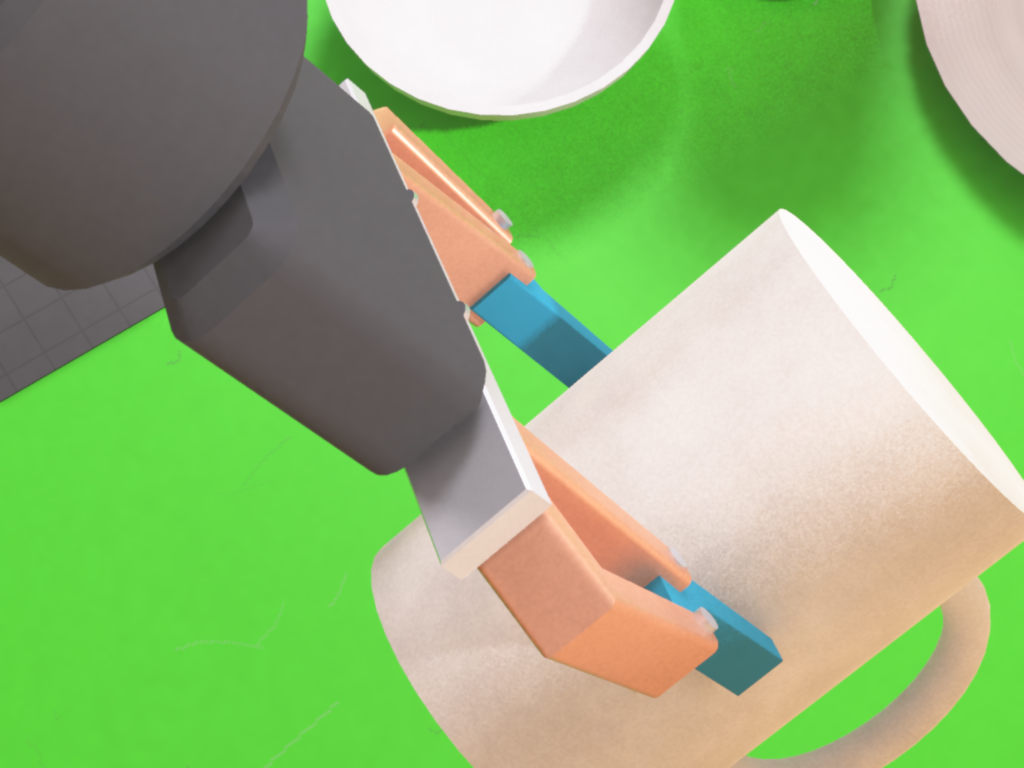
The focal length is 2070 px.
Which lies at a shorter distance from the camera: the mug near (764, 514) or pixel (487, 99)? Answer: the mug near (764, 514)
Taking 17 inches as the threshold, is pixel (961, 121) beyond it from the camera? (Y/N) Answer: Y
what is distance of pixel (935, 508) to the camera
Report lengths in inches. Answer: approximately 14.7 inches
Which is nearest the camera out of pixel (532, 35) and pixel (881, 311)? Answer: pixel (881, 311)
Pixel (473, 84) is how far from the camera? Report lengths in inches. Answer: approximately 25.6 inches
